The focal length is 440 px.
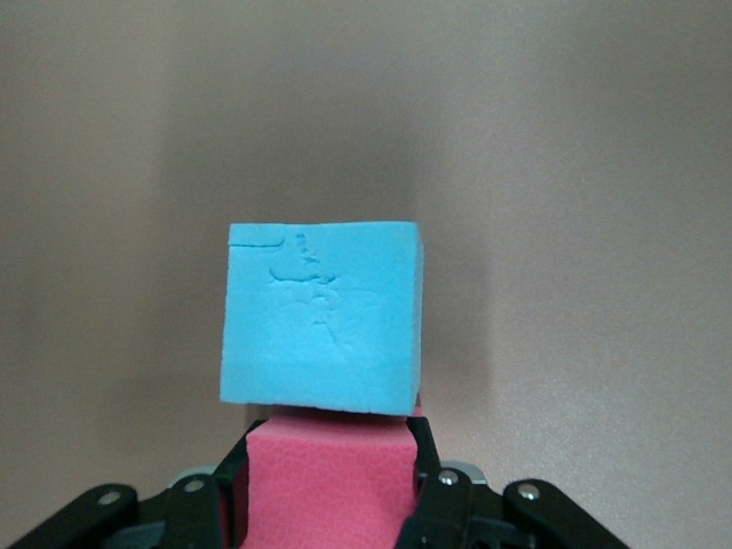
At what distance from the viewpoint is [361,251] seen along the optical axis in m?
0.14

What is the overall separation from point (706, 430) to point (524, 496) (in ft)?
0.36

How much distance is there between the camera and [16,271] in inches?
8.90

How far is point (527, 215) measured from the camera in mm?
185

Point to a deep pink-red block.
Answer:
(332, 463)

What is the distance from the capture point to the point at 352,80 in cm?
20.5

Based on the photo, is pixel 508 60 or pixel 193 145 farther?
pixel 193 145

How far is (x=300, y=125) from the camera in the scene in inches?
8.17

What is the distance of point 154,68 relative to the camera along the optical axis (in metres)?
0.23

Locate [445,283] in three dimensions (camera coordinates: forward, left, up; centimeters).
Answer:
(18.8, -3.3, -0.3)

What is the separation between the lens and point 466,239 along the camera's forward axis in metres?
0.19

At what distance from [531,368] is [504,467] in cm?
4.1

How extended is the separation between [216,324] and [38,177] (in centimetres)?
13.0

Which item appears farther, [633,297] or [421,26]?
[421,26]

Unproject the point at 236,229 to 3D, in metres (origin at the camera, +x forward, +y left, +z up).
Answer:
(0.146, 0.044, 0.016)

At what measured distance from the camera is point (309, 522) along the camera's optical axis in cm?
12.5

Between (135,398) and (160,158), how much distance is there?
0.384 feet

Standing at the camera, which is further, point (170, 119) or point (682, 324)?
point (170, 119)
